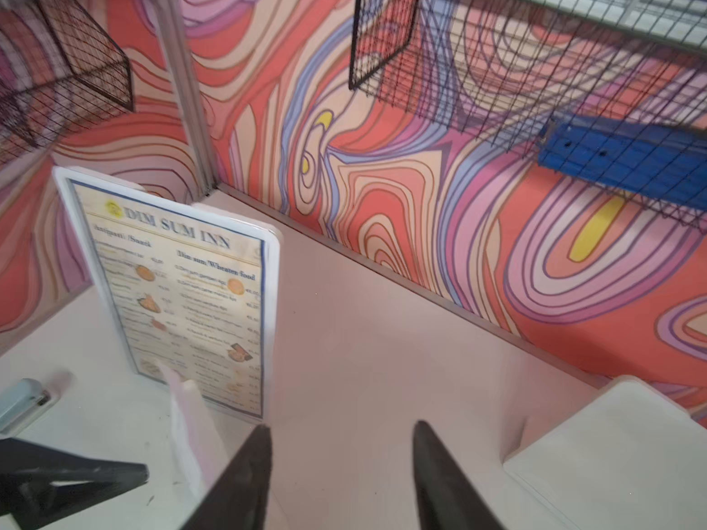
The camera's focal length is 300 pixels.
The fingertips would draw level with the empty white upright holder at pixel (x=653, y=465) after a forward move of 14 centimeters.
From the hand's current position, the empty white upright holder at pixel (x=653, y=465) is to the right.
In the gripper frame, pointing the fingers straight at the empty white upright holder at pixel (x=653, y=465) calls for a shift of 33 centimeters to the right and 23 centimeters down.
